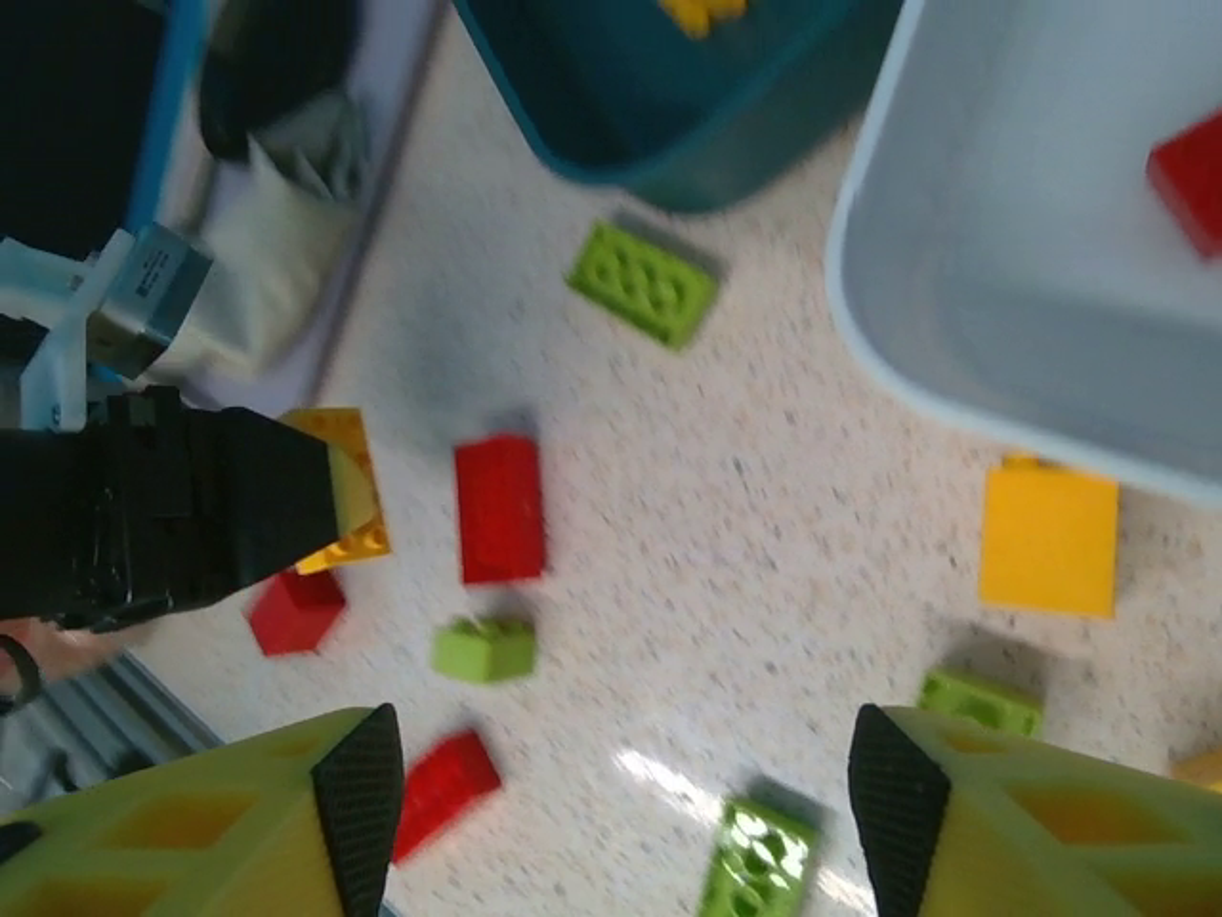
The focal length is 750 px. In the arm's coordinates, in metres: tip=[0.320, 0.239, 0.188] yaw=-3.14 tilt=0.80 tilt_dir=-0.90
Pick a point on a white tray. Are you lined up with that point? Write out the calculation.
White tray: at (1033, 230)
Where the gripper would land, going straight down: (922, 636)
Gap right in the picture ~ 0.043 m
Gap up in the picture ~ 0.126 m
Picture right, in the arm's axes = (cos(yaw), sin(yaw)) = (cos(-3.14), sin(-3.14)) = (-1.000, -0.002)
Picture up, in the arm's axes = (-sin(yaw), cos(yaw)) = (0.002, -1.000)
Move = gap right * picture right + gap up * picture up = 0.043 * (-1.000, -0.002) + 0.126 * (0.002, -1.000) = (-0.043, -0.126) m
New position = tip + move = (0.320, 0.239) + (-0.043, -0.126) = (0.277, 0.113) m
Distance to move = sqrt((-0.043)**2 + (-0.126)**2) = 0.133 m
Lined up (within 0.02 m)? 0.133 >= 0.02, so no
